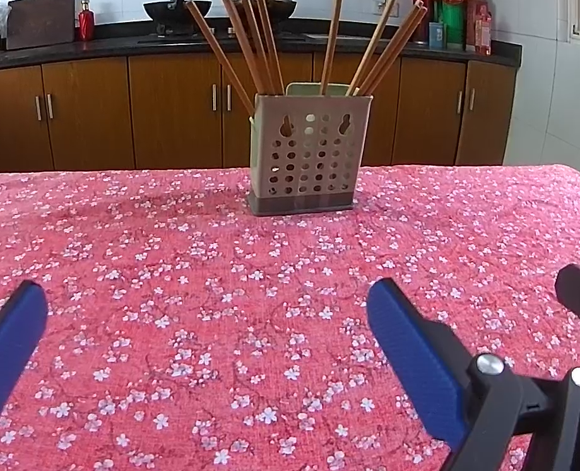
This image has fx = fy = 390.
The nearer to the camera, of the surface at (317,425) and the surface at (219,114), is the surface at (317,425).
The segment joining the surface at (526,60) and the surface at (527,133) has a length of 38 centimetres.
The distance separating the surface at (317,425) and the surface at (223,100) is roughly 146 centimetres.
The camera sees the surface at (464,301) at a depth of 34 centimetres.
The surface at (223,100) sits 149 centimetres from the camera.
